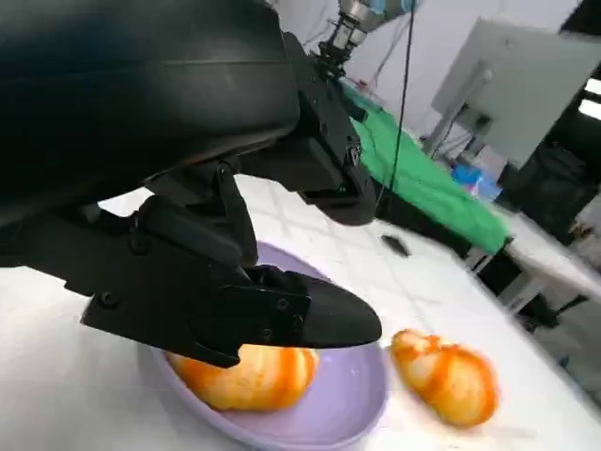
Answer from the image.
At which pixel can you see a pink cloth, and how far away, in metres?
The camera can't see the pink cloth from here.

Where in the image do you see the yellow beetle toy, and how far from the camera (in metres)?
I can't spot any yellow beetle toy.

